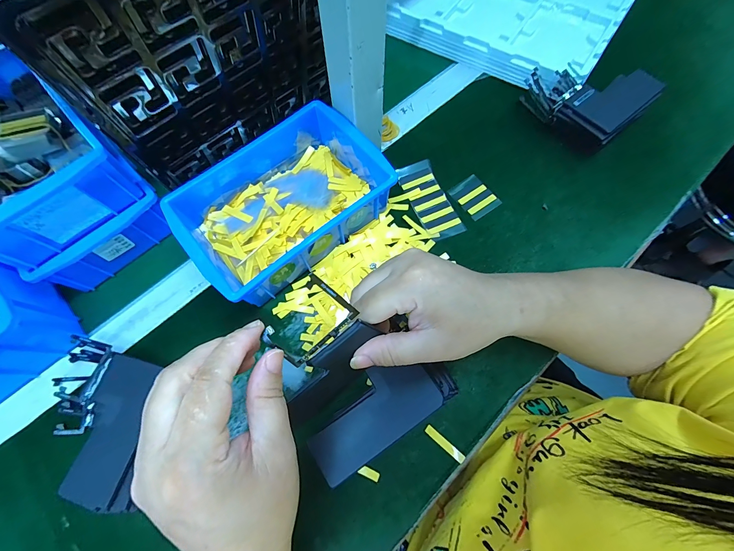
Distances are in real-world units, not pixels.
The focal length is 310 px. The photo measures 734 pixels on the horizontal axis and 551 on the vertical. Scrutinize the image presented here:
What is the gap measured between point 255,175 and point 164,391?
0.885ft

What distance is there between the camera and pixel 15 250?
260 millimetres

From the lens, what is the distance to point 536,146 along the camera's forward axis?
0.393 metres

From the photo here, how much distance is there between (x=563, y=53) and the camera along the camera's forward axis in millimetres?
404

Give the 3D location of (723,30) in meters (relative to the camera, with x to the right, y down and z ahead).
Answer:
(0.545, -0.375, 0.472)

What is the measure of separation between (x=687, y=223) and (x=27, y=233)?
4.048 ft

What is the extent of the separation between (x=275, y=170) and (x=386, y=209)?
13.9cm

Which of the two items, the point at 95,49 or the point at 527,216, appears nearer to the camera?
the point at 95,49

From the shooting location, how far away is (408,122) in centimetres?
41.1

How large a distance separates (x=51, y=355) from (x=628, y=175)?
65.5 cm

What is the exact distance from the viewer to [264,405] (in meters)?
0.157

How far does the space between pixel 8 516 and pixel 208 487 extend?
30.3 cm

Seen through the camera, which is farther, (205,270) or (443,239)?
(443,239)

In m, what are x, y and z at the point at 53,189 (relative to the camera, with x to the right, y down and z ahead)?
(-0.250, -0.069, 0.246)

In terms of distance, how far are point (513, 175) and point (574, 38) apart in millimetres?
234

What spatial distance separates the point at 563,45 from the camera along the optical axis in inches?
16.35

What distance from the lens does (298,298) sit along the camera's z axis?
326 mm

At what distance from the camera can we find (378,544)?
9.94 inches

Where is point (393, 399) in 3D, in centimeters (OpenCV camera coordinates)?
(2.1, 9.9, 24.5)

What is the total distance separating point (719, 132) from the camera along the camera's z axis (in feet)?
1.271

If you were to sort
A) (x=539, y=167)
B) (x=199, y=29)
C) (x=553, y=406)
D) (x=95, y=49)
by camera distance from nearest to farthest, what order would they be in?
1. (x=95, y=49)
2. (x=199, y=29)
3. (x=553, y=406)
4. (x=539, y=167)

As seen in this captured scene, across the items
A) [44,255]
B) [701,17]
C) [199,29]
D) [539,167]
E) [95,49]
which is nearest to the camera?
[95,49]
